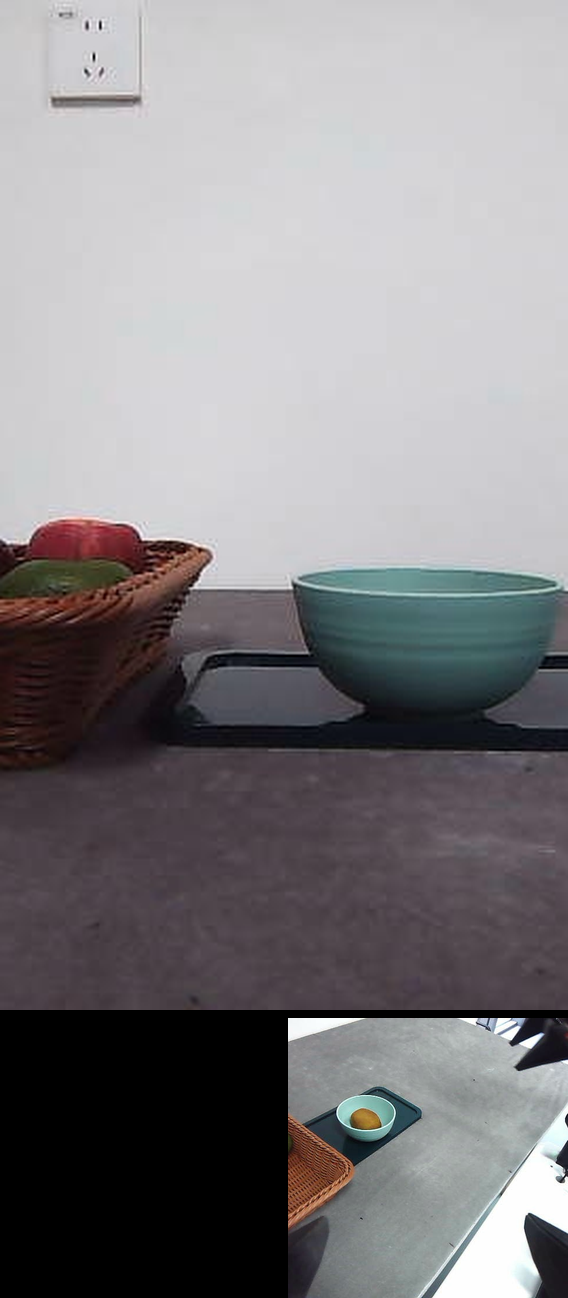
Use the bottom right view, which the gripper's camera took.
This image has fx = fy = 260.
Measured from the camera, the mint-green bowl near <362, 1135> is 0.537 m away.
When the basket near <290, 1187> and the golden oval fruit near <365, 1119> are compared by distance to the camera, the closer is the basket.
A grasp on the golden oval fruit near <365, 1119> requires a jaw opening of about 0.061 m.
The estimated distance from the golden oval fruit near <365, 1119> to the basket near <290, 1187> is 0.195 m.
